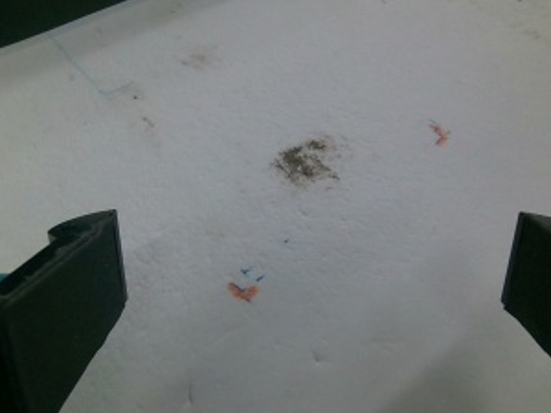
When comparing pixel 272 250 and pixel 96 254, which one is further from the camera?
pixel 272 250

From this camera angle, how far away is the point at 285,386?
0.11 metres

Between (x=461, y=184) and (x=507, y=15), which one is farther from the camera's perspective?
(x=507, y=15)

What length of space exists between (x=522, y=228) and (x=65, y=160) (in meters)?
0.15

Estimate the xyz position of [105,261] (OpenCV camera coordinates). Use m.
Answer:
(-0.035, 0.011, 0.082)

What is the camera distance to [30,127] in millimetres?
157

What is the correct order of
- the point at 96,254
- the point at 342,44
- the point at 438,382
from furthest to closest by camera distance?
the point at 342,44 → the point at 438,382 → the point at 96,254

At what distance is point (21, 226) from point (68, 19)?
0.12 meters

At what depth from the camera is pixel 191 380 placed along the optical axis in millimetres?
110

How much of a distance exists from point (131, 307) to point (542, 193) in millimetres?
150

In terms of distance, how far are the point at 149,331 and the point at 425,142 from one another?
12.3 centimetres

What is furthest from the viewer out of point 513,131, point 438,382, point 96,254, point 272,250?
point 513,131

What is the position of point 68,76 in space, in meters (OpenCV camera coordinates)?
(-0.091, -0.057, 0.174)

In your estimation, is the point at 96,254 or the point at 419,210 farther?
the point at 419,210

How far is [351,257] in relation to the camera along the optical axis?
13.1cm

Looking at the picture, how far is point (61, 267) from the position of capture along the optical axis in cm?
6.6

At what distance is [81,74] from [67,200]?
68 mm

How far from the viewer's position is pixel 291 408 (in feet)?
0.35

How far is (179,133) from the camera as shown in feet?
0.52

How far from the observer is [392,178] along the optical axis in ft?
0.49

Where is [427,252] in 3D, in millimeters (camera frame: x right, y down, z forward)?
(51, 15, 133)

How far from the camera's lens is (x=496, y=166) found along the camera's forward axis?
15.5 cm

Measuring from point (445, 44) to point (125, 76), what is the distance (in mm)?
152
